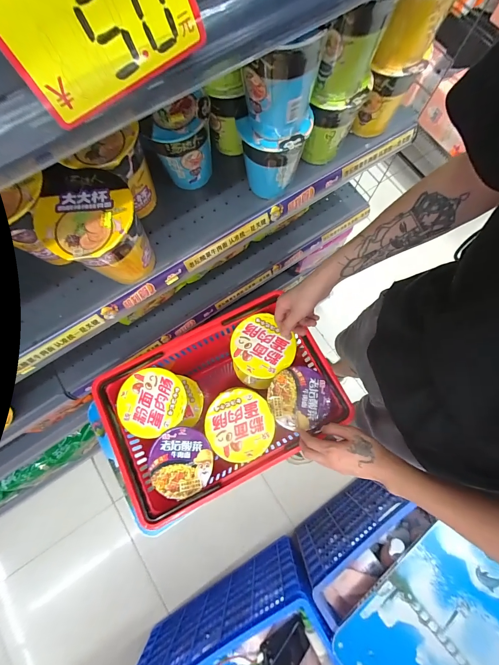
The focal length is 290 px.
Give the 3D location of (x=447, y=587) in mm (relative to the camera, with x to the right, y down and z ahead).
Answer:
(539, 694, 781)

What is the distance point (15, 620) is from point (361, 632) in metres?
1.190

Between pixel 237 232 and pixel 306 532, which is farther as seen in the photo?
pixel 306 532

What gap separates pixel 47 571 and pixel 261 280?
4.721 ft

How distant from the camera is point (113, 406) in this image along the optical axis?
0.613 m

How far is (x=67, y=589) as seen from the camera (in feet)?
3.736

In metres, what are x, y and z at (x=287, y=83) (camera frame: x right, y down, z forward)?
(0.042, -0.269, 0.311)

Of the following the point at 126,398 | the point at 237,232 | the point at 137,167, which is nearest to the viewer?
the point at 137,167

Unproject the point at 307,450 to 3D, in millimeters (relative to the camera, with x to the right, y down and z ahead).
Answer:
(104, 213, 520)

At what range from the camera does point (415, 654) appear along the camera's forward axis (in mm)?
755

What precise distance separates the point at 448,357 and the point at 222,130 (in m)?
0.470

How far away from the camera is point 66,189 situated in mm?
355

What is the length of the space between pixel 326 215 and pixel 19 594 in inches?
67.39

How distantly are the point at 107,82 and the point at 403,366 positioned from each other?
43.8cm

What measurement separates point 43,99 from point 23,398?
0.655 meters

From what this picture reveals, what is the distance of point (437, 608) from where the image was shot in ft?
2.512

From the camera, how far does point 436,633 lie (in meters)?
0.758

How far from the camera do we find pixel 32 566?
1.139 meters

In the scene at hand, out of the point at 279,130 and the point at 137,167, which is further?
the point at 137,167

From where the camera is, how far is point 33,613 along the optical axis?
3.478 ft

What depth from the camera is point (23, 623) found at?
1.032 meters

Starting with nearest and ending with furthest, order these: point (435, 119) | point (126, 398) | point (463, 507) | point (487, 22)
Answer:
1. point (463, 507)
2. point (126, 398)
3. point (487, 22)
4. point (435, 119)

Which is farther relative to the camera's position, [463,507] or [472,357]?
[463,507]
